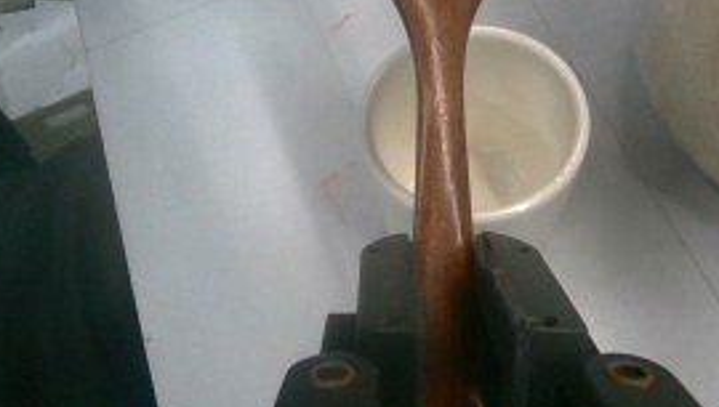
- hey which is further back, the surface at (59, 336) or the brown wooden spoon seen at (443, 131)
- the surface at (59, 336)
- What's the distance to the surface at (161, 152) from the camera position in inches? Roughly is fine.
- 10in
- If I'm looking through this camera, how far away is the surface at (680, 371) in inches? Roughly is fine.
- 7in
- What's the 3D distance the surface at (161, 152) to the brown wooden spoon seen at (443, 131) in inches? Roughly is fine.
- 7in
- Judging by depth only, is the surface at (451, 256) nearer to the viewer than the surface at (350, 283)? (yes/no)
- yes
